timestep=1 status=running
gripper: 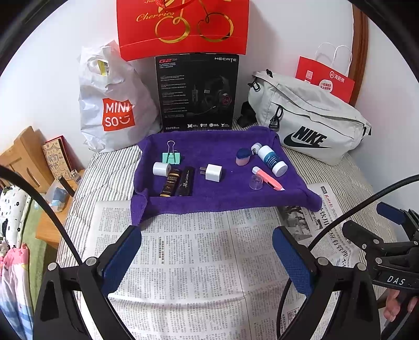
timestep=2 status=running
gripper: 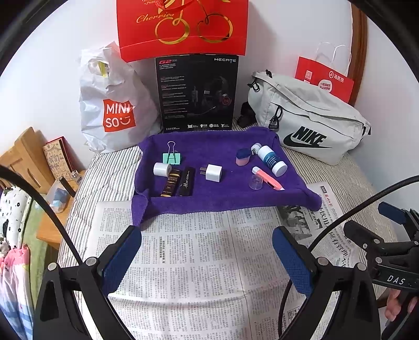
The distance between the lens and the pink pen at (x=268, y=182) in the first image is 12.6 in.
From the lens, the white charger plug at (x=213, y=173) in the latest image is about 12.4 in away.
